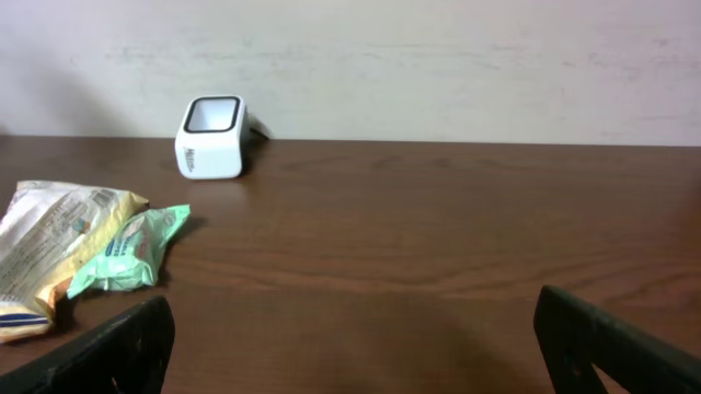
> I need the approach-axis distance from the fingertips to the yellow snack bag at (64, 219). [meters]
Roughly 0.219 meters.
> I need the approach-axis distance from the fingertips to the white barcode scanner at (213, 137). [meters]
Roughly 0.386 meters.
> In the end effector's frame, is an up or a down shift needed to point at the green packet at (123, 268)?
It's down.
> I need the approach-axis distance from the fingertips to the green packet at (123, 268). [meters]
Roughly 0.177 meters.
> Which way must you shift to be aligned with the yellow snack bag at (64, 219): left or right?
I'd say left.
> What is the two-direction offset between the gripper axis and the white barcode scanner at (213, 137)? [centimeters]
It's 18.1 centimeters left and 5.4 centimeters down.
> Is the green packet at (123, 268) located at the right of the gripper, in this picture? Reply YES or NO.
NO
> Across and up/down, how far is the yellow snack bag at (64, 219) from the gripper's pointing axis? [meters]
You'd move 0.269 meters left and 0.087 meters down.
